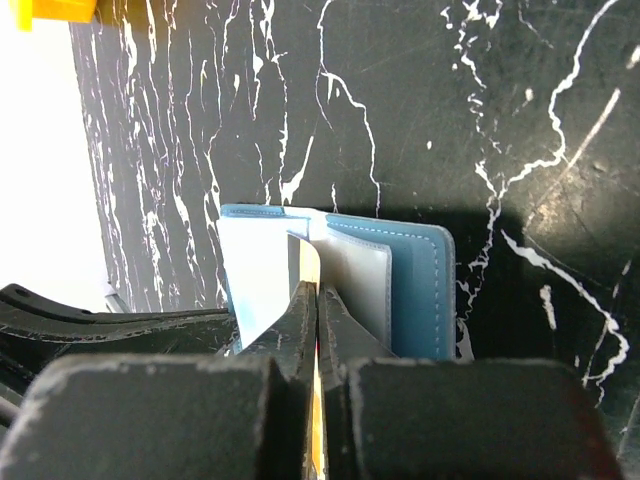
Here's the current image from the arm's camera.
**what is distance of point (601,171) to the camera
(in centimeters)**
about 8.4 centimeters

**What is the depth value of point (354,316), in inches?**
about 5.5 inches

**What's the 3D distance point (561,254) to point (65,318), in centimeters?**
about 21.6 centimeters

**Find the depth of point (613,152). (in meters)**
about 0.082 meters

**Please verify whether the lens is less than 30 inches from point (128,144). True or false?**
true

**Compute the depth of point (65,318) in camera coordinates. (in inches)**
about 7.7 inches

